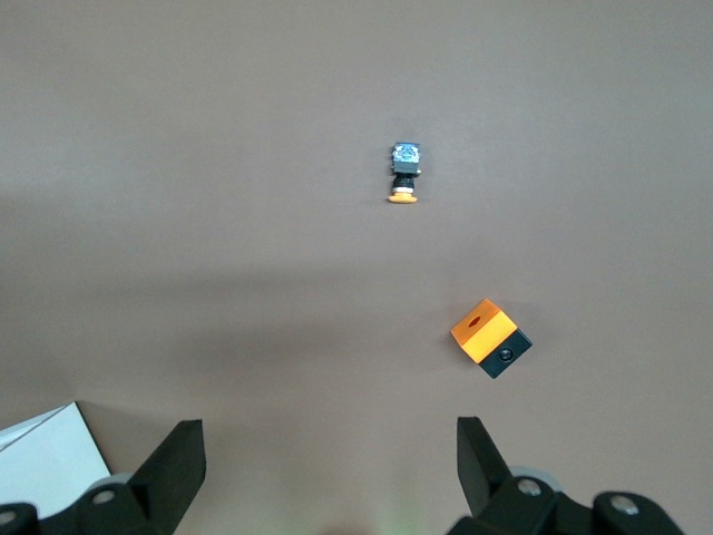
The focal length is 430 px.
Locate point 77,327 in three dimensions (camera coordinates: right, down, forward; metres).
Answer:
(-0.428, 0.088, 0.649)

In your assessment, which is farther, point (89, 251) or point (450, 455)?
point (450, 455)

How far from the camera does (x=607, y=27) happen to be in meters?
0.57

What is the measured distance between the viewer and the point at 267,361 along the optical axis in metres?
0.65

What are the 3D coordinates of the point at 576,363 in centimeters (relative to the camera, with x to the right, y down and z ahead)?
(32.8, 14.3, 64.7)

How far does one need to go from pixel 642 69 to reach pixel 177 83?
2.095ft

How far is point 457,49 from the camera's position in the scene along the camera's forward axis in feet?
1.91

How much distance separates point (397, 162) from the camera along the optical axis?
0.58m

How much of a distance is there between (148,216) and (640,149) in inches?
27.77

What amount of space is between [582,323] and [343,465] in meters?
0.42

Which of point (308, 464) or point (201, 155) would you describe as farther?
point (308, 464)

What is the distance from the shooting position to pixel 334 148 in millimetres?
605

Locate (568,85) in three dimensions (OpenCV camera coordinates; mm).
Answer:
(288, -253, 587)

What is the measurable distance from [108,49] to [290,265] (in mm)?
388

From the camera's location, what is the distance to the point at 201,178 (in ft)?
2.01

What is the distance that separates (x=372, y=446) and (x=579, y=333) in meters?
0.36

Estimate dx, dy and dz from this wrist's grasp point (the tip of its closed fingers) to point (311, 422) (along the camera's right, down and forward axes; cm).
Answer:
(-6.3, 17.9, 50.4)

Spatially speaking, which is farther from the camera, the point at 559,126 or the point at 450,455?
the point at 450,455

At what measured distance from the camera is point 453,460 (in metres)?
0.67

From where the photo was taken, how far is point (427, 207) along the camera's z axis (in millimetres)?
616

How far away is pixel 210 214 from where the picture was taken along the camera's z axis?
0.62 meters

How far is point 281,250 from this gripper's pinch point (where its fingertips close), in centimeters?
48.3

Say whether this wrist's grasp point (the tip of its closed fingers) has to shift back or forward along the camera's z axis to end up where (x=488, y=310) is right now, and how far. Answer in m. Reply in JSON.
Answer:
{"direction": "forward", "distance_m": 0.434}

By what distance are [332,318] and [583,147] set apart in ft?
1.41

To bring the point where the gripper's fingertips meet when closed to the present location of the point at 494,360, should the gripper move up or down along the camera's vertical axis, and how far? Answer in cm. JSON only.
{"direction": "down", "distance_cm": 6.2}
